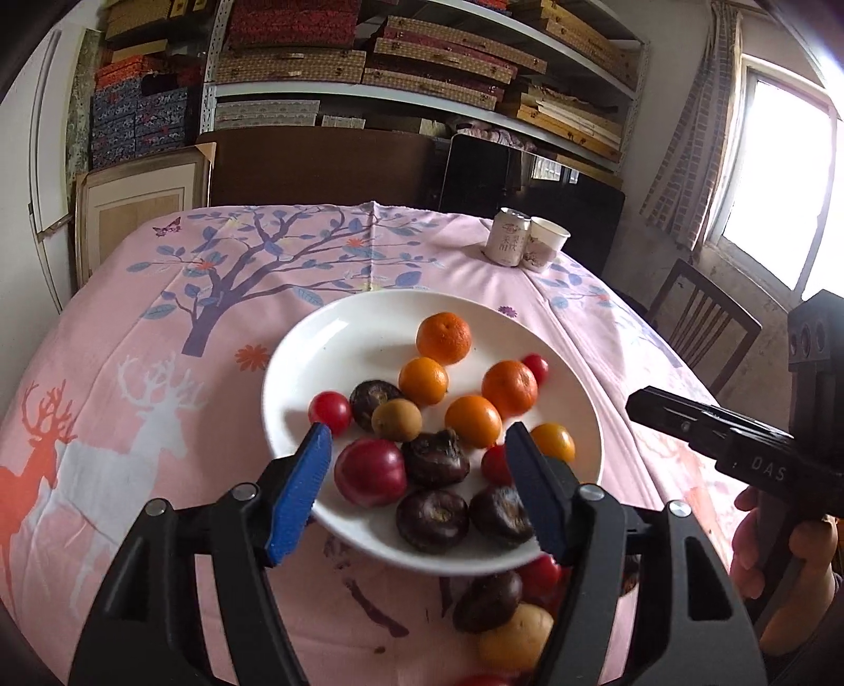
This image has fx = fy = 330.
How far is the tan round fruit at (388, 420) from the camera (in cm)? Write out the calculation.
Real span ≈ 3.0 cm
Opposite edges: (371, 420), (422, 420)
Apparent span = 422 - 371 = 51 px
Distance from the camera = focal length · real span / apparent span = 330 · 3.0 / 51 = 19.4 cm
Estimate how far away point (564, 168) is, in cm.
114.7
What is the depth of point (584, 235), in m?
1.349
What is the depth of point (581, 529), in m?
0.062
